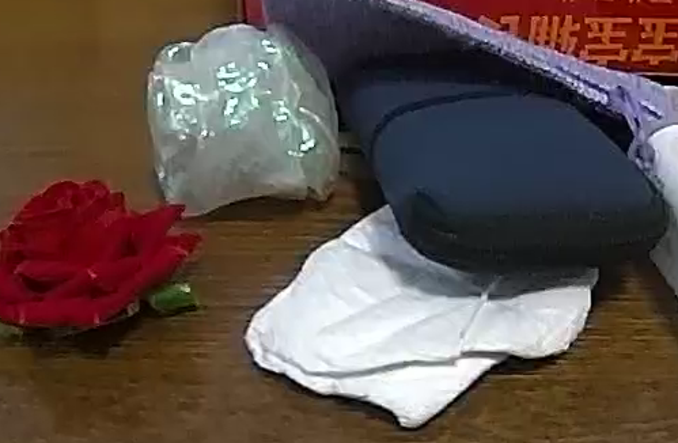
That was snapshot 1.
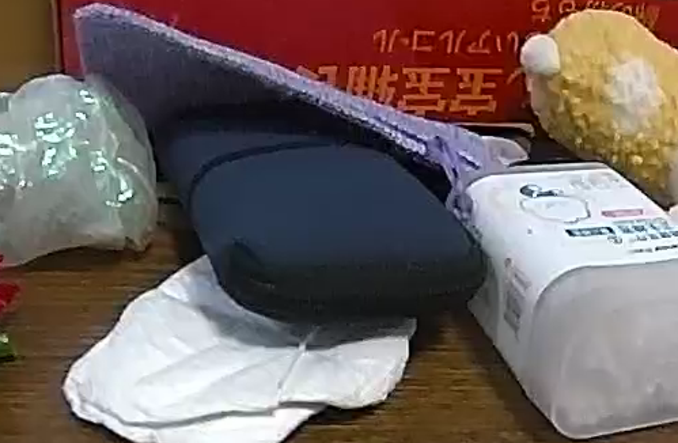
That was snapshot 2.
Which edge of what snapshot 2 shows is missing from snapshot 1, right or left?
right

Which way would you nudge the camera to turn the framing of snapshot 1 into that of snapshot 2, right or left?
right

